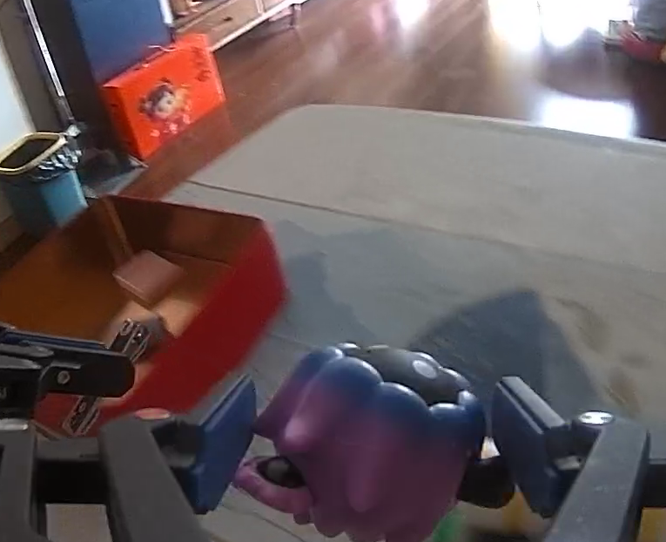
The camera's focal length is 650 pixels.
Please determine whether point (662, 389) is closer to the camera than point (141, 182). True or false?
Answer: true
I want the one farther from the camera, point (248, 190) or point (303, 528).
Answer: point (248, 190)
Please verify whether the lens is less than 100 cm from point (388, 94). True or false?
Answer: false
Between point (307, 170) and point (248, 190), what's the distance? I need it in centimetres.
Answer: 5.9
depth of point (307, 170)
I need it in centimetres.
Answer: 61.0
How far from the camera would you say point (292, 67) is? I need it in centimetres.
Answer: 282.2
For the log: distance between point (292, 67) and point (303, 528)? I need it in centimetres.
Answer: 270.9
If you stretched a string from point (141, 182) straight to point (388, 94), how long would it be? I need it in centimetres.
Answer: 99.5
